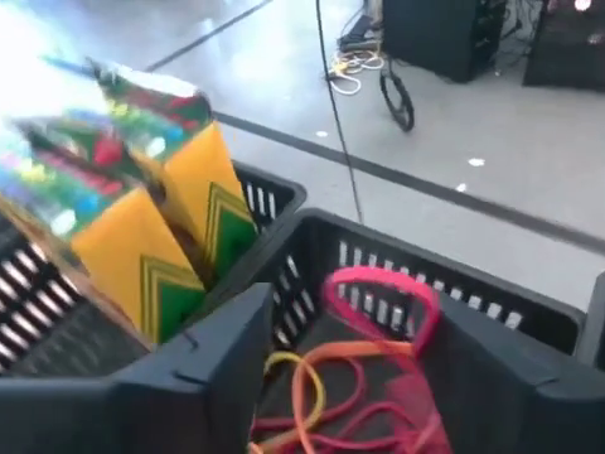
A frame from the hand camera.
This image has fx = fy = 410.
Q1. What direction, left or right, puts the gripper in line with the yellow-and-green cardboard crayon box at (85, 213)?
A1. left

Q2. Up-down offset from the TCP line to the yellow-and-green cardboard crayon box at (85, 213), per the wrist camera?
A2. up 18 mm

Q3. How far off is the yellow-and-green cardboard crayon box at (85, 213) from whoever took this picture?
A3. 119 mm

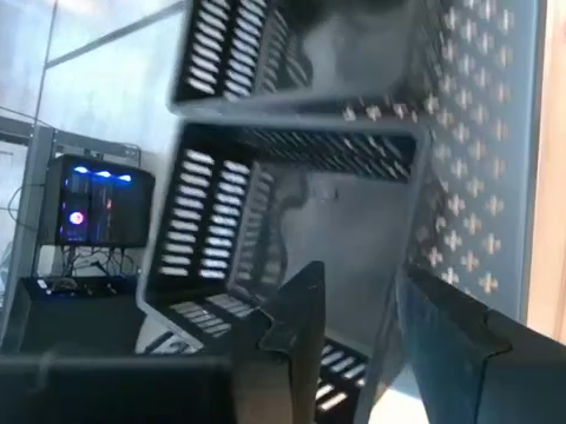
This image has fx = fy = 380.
Q4. What direction, left or right, puts the gripper in line with the black basket at (310, 57)?
A4. left

Q5. Up-down offset from the TCP line to the black basket at (310, 57), per the wrist camera?
A5. up 67 mm

Q6. How far off is the black basket at (310, 57) from whoever took this picture?
A6. 228 mm

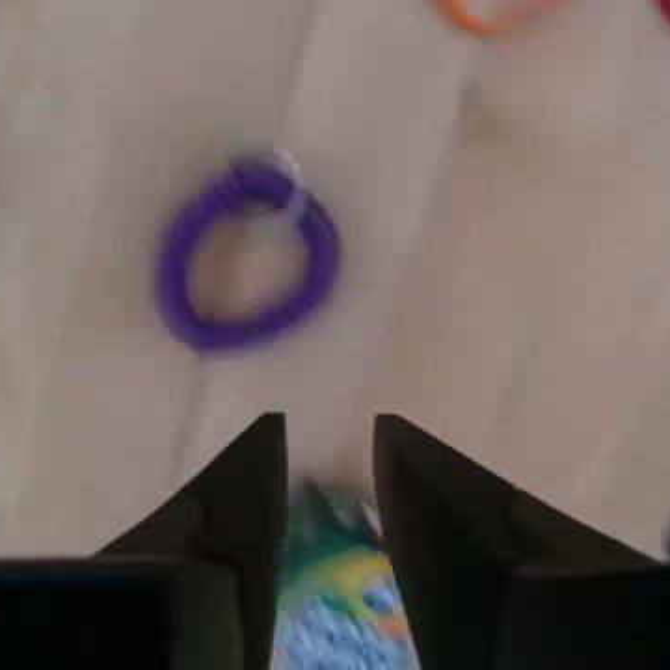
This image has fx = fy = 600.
Q7. What direction, left or right, puts the gripper in line with the purple coil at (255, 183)?
A7. left

Q8. Up-down offset from the TCP line to the purple coil, per the wrist camera?
A8. up 40 mm

Q9. How far off is the purple coil from whoever took this picture?
A9. 163 mm

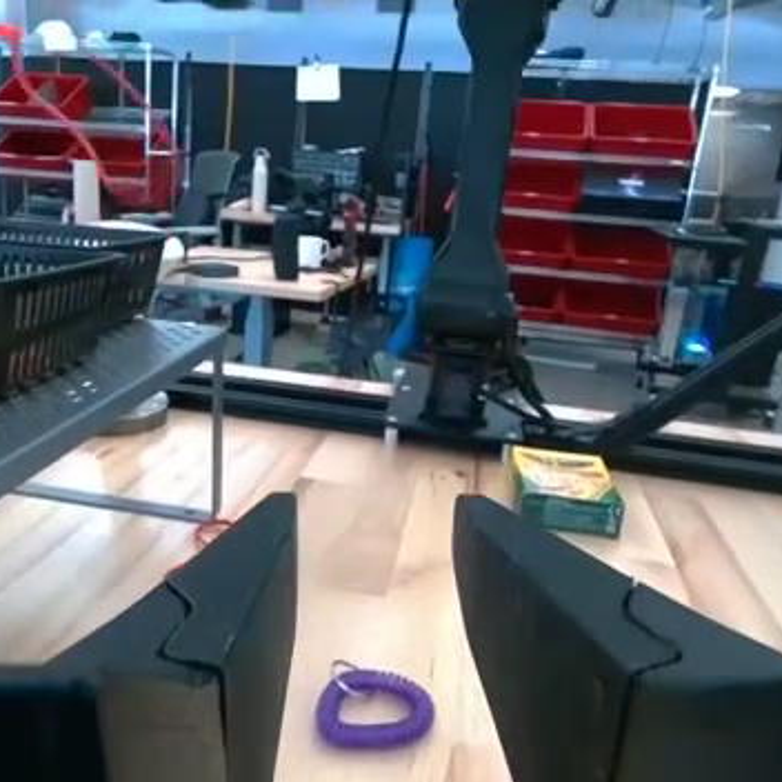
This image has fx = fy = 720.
Q10. What direction, left or right, puts the gripper in line with the yellow-green crayon box at (567, 496)?
A10. right

Q11. How far off is the yellow-green crayon box at (567, 496) from whoever took this picture?
A11. 519 mm

